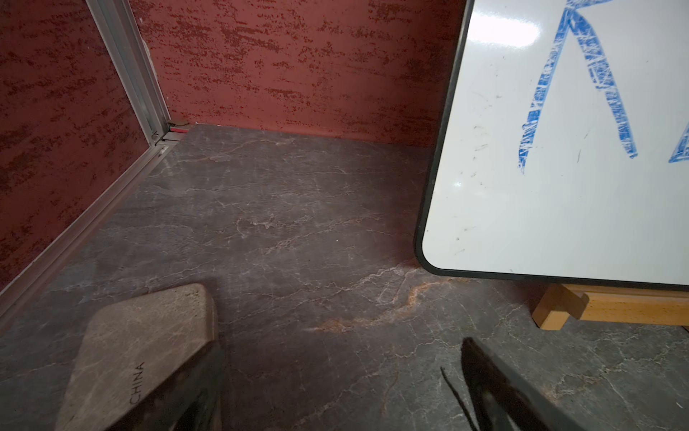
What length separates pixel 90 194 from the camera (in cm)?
31.3

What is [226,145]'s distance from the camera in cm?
36.0

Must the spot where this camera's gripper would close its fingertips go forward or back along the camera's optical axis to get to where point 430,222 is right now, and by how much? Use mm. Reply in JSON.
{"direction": "forward", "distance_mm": 71}

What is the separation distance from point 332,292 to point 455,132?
15.3 cm

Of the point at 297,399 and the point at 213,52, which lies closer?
the point at 297,399

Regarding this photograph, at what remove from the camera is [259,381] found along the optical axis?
0.539ft

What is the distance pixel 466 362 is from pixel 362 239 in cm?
17.6

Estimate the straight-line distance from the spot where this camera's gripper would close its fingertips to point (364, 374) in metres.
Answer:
0.100

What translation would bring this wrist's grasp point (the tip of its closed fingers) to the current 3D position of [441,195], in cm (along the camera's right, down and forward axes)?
(6.6, -6.2, 6.6)

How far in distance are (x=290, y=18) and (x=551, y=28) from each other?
31.4 cm

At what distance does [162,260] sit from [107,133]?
24.5 cm

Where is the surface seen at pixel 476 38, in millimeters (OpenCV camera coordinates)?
(75, -91, 134)

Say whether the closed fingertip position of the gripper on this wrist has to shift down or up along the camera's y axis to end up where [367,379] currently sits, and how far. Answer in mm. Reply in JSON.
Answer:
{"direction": "down", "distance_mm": 60}

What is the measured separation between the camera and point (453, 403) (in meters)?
0.169

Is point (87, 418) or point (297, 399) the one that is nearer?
point (87, 418)

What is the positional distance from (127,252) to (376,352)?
0.768 feet

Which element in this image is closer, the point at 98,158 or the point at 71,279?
the point at 71,279

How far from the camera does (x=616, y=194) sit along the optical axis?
169mm

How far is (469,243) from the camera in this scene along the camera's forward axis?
0.571ft

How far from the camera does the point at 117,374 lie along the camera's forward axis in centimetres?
13.0

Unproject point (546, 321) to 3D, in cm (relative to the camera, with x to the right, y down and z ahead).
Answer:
(17.7, 8.8, 20.9)

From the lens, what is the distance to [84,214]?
302mm

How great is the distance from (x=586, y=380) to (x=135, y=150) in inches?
23.44

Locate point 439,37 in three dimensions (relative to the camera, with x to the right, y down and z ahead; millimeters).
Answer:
(141, -237, 347)

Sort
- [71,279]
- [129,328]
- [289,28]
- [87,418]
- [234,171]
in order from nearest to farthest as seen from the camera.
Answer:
[87,418]
[129,328]
[71,279]
[234,171]
[289,28]

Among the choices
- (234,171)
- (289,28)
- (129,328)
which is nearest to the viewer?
(129,328)

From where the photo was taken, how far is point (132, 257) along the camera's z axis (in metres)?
0.217
